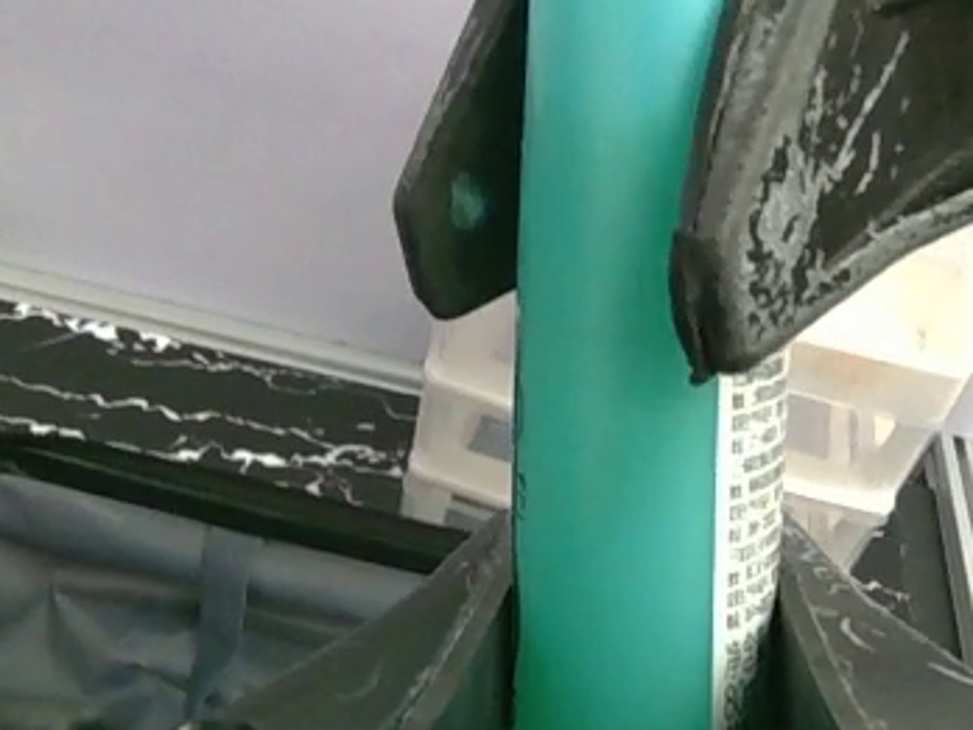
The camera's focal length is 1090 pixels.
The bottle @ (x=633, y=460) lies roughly 5.3 centimeters from the fingertips.
